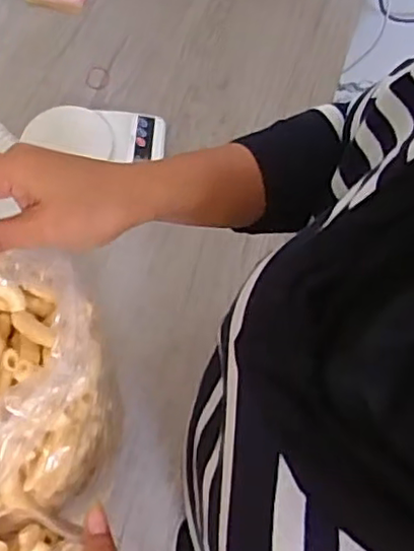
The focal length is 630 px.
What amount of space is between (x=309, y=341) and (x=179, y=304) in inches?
18.45

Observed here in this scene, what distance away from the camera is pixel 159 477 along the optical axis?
2.231 ft

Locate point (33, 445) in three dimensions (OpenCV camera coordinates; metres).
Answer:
(-0.105, 0.099, 0.395)

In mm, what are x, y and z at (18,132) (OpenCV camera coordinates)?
(-244, -185, 783)

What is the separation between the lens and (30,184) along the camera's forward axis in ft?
1.16

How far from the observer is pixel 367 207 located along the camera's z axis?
30.0 cm

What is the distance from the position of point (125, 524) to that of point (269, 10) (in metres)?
0.69

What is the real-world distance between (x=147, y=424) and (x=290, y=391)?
1.422 ft

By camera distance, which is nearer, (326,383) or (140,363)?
(326,383)

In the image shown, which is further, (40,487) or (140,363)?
(140,363)

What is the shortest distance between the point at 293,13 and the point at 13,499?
76.4cm

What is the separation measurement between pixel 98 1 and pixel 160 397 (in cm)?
57.7

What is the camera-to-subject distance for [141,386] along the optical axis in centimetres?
72.4

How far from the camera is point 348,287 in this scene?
29.3 cm

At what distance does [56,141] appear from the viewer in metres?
0.76

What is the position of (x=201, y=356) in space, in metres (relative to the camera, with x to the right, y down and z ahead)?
(-0.009, 0.085, 0.736)

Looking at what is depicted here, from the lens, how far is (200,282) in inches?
30.54

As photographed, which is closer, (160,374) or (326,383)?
(326,383)

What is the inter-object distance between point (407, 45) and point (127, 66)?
1.775ft

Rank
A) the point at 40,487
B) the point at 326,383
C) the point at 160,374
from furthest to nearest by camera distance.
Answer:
the point at 160,374, the point at 40,487, the point at 326,383

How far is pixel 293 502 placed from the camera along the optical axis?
11.57 inches

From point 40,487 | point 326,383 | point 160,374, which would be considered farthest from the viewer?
point 160,374

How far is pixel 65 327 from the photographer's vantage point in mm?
382
